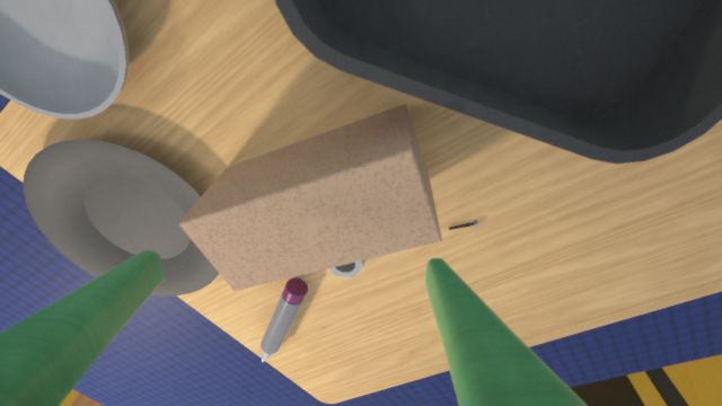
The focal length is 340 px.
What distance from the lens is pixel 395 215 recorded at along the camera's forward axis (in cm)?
16.3

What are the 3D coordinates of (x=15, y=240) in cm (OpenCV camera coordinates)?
(-29.3, 3.2, 28.5)

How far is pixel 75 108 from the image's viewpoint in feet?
0.633

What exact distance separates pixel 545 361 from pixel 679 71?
0.274 meters

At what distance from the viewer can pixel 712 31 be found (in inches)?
5.93

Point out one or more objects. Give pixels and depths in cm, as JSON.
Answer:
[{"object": "box", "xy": [318, 203], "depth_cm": 16.2}, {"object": "plate", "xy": [115, 211], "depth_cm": 25.3}, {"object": "bolt", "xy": [465, 224], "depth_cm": 24.0}, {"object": "bowl", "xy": [62, 55], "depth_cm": 19.2}, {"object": "marker", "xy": [283, 316], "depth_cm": 28.5}]

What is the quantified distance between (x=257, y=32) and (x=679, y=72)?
8.31 inches

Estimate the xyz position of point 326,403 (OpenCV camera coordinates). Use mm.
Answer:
(-41, 238, 400)

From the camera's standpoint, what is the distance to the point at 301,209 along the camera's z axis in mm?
165

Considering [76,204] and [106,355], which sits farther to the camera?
[106,355]

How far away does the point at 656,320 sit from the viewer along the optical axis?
0.934 feet

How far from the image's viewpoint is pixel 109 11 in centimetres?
16.0

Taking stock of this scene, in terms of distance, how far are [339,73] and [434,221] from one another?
0.327ft

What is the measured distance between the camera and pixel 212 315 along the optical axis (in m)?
0.322

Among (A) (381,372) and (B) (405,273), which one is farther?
(A) (381,372)

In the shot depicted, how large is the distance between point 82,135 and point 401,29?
0.713 feet

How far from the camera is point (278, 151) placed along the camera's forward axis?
21.4cm
